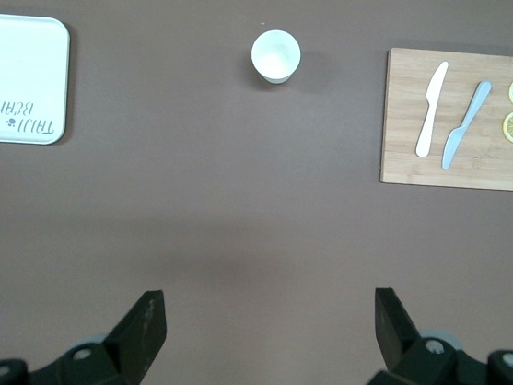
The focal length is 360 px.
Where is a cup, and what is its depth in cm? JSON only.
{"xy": [275, 49], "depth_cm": 57.2}
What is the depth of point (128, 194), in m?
0.631
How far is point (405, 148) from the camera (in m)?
0.629
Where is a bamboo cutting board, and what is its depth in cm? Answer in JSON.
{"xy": [492, 163], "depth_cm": 63.2}
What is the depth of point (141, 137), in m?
0.630
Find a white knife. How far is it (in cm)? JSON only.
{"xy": [423, 147], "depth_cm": 62.7}
